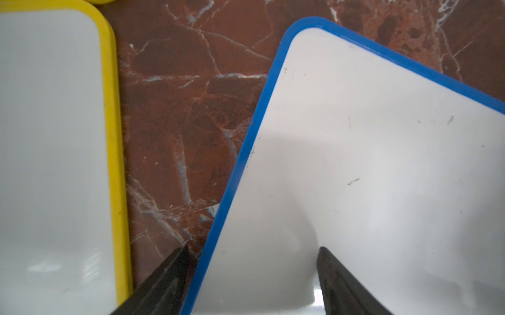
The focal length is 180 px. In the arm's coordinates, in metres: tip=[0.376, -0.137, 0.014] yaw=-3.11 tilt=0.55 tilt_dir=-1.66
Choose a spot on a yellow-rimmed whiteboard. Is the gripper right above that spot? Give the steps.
Yellow-rimmed whiteboard: at (65, 269)
Spot straight below the gripper: (251, 254)
Error right in the image ≈ -0.095 m
Error up in the image ≈ -0.004 m
Image right, in the arm's axes = (cos(yaw), sin(yaw)) = (cos(-3.11), sin(-3.11)) = (-1.000, -0.032)
Image up, in the arm's axes = (-sin(yaw), cos(yaw)) = (0.032, -1.000)
Move = error right × image right + error up × image up = -0.095 × (-1.000, -0.032) + (-0.004) × (0.032, -1.000) = (0.095, 0.007) m
New position = tip + move = (0.376, -0.137) + (0.095, 0.007) = (0.471, -0.130) m
Distance to move = √(0.095² + 0.007²) = 0.095 m
Lined up (within 0.02 m)? 0.095 ≥ 0.02, so no
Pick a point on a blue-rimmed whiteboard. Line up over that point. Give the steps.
Blue-rimmed whiteboard: at (369, 171)
Spot straight below the gripper: (251, 254)
Error right in the image ≈ 0.068 m
Error up in the image ≈ 0.043 m
Image right, in the arm's axes = (cos(yaw), sin(yaw)) = (cos(-3.11), sin(-3.11)) = (-1.000, -0.032)
Image up, in the arm's axes = (-sin(yaw), cos(yaw)) = (0.032, -1.000)
Move = error right × image right + error up × image up = 0.068 × (-1.000, -0.032) + 0.043 × (0.032, -1.000) = (-0.067, -0.045) m
New position = tip + move = (0.376, -0.137) + (-0.067, -0.045) = (0.309, -0.182) m
Distance to move = √((-0.067)² + (-0.045)²) = 0.081 m
Lined up to begin with (within 0.02 m)? 0.081 ≥ 0.02, so no
